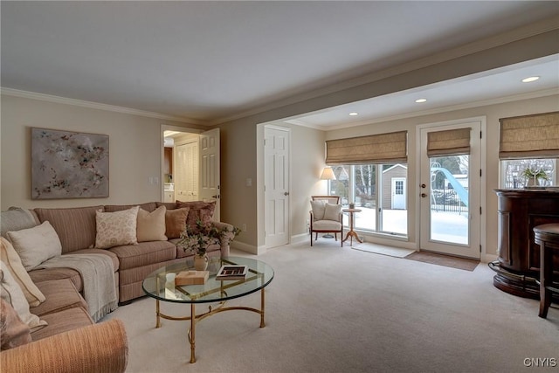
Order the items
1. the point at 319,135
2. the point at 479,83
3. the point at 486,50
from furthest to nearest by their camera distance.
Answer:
the point at 319,135, the point at 479,83, the point at 486,50

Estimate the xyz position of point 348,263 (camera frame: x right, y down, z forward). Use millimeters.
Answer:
(1010, 1118, 3961)

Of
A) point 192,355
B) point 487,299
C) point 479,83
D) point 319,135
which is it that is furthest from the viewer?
point 319,135

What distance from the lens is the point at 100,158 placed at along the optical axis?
4.12 meters

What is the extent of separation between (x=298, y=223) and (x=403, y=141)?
8.08 feet

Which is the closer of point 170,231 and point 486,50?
point 486,50

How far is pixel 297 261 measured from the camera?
4.05 metres

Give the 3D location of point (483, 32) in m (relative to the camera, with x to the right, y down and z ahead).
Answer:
(1.64, -1.24, 2.19)

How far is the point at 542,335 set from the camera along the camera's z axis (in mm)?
2102

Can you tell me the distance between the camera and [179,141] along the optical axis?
6.56m

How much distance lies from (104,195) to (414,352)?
4.40m

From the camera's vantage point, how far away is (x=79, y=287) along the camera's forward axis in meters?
2.11

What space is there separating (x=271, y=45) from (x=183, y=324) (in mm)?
2506

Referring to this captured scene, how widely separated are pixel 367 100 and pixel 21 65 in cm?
368

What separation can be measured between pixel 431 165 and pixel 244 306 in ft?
12.5

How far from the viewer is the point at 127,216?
3.01 m

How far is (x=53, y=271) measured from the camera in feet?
6.83

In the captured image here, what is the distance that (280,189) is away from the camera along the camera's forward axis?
5.05 meters

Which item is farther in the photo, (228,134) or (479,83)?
(228,134)

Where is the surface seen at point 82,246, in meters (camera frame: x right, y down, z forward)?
(-2.03, 0.62, 2.81)

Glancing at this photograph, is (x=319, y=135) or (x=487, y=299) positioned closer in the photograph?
(x=487, y=299)

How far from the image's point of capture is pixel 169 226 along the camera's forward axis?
332 centimetres

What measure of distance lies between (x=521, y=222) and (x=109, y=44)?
4.42 metres
